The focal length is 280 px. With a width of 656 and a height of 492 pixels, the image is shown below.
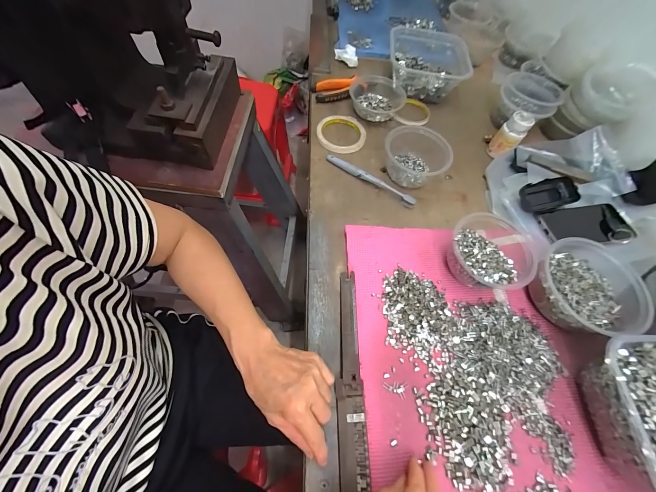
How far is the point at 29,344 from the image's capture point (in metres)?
0.18

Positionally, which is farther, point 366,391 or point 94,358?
point 366,391

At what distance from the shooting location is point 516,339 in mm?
368

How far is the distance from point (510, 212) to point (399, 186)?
0.652ft

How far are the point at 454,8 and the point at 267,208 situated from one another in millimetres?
840

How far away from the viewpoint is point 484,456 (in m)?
0.31

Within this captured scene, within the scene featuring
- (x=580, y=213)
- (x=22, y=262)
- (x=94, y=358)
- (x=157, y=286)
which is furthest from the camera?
(x=157, y=286)

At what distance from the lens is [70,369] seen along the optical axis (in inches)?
8.20

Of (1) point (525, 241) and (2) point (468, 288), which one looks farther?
(1) point (525, 241)

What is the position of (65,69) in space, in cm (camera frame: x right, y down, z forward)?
(-40.6, -27.2, 42.6)

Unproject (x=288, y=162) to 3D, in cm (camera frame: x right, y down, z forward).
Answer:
(-18.6, -39.2, 129.6)

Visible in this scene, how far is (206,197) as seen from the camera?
0.53 m

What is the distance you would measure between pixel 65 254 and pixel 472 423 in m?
0.43

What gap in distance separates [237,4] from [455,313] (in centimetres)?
103.1

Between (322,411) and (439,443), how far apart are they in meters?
0.14

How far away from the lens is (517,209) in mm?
497

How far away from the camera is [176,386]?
1.342 ft

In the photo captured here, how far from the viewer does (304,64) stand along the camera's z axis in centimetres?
145.9

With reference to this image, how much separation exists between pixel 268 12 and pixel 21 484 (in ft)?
3.38

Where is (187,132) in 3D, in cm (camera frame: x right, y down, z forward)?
(-23.6, -19.1, 46.3)

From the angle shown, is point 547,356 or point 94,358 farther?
point 547,356

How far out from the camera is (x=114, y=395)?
0.24m

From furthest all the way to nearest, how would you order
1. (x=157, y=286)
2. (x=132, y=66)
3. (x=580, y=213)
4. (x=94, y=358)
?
(x=157, y=286), (x=580, y=213), (x=132, y=66), (x=94, y=358)
